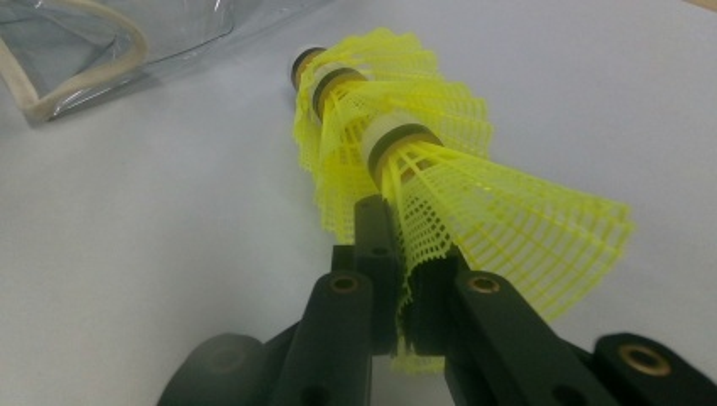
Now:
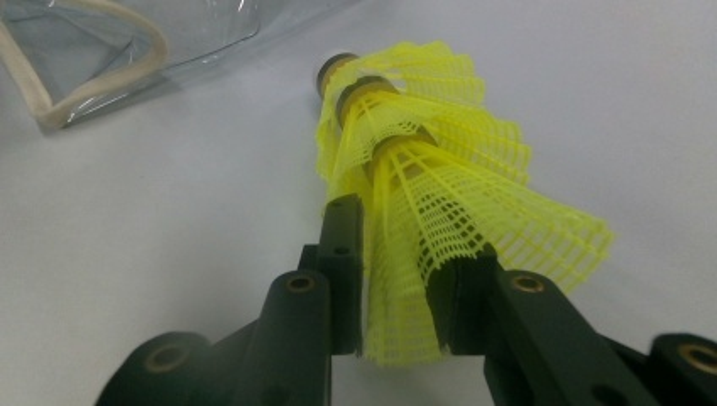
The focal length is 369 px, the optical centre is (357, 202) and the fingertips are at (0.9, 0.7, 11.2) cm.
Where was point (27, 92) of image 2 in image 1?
[15, 87]
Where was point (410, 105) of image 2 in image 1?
[380, 93]
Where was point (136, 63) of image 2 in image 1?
[118, 59]
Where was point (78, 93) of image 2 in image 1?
[64, 87]
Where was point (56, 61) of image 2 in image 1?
[42, 60]
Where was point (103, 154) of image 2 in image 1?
[88, 144]
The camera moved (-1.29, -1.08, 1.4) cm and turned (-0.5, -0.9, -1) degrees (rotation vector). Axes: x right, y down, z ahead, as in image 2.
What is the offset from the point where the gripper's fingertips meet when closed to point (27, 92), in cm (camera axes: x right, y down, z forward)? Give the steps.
Same point in image 1: (15, 87)
Lens distortion: small
With the camera's turn undone = (15, 87) rotated by (0.5, 0.9, 1) degrees = (27, 79)
Disparity in y = 79 - 92 = -13 px
Pixels from centre = 79 - 202 = -123 px
Depth = (focal length * move down - pixels from centre * move ahead) / disparity = (369 * (-1.08) - (-123) * 1.4) / (-13) = (-398.52 - (-172.2)) / (-13) = -226.32 / (-13) = 17.4 cm
Right of the camera ≈ -15.7 cm
Down from the camera ≈ -5.3 cm
From the fingertips = (right, down, depth) - fingertips = (-15.7, -5.3, 17.4) - (0.9, 0.7, 11.2) = (-16.6, -6.0, 6.2) cm
Between the fingers? no
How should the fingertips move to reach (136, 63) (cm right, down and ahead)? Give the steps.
Same point in image 1: (118, 59)
Lens distortion: small
With the camera's turn undone = (118, 59) rotated by (0.5, 0.9, 1) degrees = (128, 53)
Disparity in y = 53 - 63 = -10 px
Pixels from centre = 53 - 202 = -149 px
Depth = (focal length * move down - pixels from centre * move ahead) / disparity = (369 * (-1.08) - (-149) * 1.4) / (-10) = (-398.52 - (-208.6)) / (-10) = -189.92 / (-10) = 19.0 cm
Right of the camera ≈ -11.6 cm
Down from the camera ≈ -7.2 cm
From the fingertips = (right, down, depth) - fingertips = (-11.6, -7.2, 19.0) - (0.9, 0.7, 11.2) = (-12.5, -7.9, 7.8) cm
Between the fingers? no
